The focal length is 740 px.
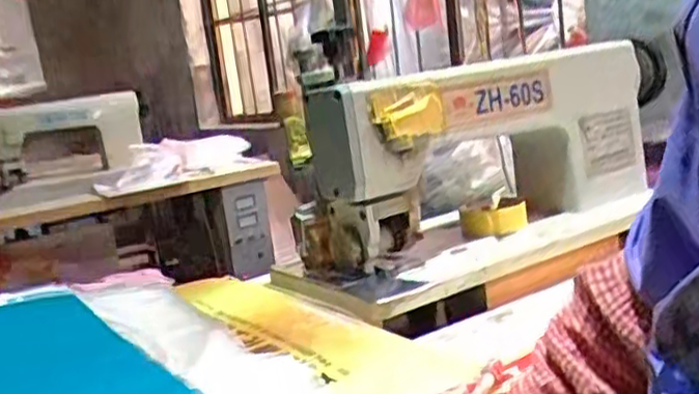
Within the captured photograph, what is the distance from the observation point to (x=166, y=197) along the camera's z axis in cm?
253.1

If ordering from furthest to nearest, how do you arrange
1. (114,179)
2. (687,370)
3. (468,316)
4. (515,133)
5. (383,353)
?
(114,179)
(515,133)
(468,316)
(383,353)
(687,370)

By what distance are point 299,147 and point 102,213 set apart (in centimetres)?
184.6

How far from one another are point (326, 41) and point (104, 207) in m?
1.889

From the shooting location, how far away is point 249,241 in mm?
2508

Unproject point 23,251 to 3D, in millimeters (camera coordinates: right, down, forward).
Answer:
(-1142, 191, 2599)

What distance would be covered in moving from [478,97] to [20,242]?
2.133 meters

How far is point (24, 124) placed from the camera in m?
2.590

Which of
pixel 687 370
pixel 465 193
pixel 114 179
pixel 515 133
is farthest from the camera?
pixel 114 179

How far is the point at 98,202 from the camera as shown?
2395mm

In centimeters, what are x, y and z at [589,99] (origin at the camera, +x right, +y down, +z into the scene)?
(29.6, -12.1, 91.4)

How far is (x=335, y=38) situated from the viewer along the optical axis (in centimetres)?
76.8

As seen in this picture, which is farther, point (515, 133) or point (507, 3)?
point (507, 3)

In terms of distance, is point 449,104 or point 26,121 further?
point 26,121

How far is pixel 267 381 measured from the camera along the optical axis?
1.938ft

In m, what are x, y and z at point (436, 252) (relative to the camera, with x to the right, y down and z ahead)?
(0.097, 0.062, 0.833)

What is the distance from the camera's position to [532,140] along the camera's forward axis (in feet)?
2.909

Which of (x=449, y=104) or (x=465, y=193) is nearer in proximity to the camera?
(x=449, y=104)

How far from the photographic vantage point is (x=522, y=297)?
78.1 cm

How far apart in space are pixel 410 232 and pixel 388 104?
14.8 centimetres

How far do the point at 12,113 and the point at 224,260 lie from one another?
893 mm

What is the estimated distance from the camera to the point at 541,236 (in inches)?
33.19

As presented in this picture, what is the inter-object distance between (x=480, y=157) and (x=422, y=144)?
3.505ft
